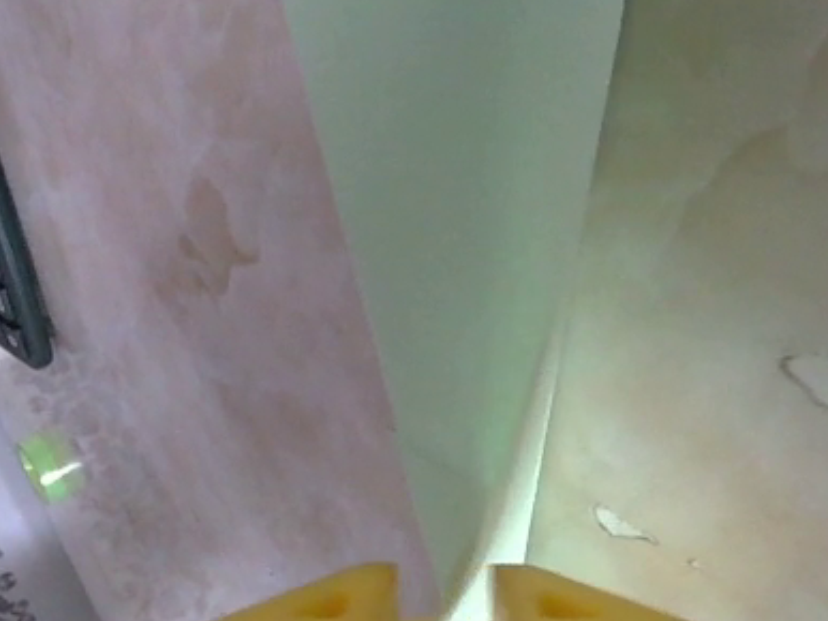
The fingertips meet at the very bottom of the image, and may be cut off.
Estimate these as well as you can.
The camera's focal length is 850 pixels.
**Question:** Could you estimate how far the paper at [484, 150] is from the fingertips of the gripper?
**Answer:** 7 centimetres.

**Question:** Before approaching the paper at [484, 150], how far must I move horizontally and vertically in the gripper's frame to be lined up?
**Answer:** Right 1 centimetre, up 4 centimetres.

